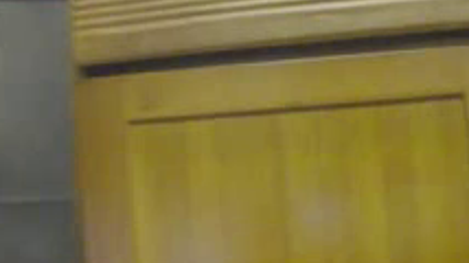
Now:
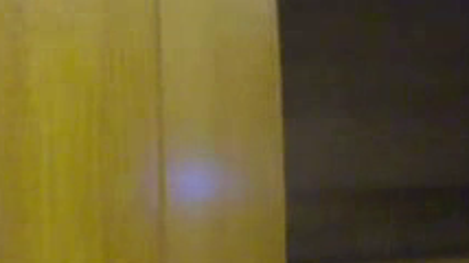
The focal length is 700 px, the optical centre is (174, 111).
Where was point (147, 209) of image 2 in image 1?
out of view
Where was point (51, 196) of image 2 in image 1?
out of view
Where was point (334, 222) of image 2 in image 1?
out of view
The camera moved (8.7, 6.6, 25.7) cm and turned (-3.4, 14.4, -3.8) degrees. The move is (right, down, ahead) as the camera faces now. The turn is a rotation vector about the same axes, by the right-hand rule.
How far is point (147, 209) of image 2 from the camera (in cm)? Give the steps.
In image 1: out of view, so can't triangulate
Depth ≈ 21.4 cm
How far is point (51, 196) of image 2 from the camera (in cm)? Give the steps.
In image 1: out of view, so can't triangulate
Depth ≈ 21.3 cm
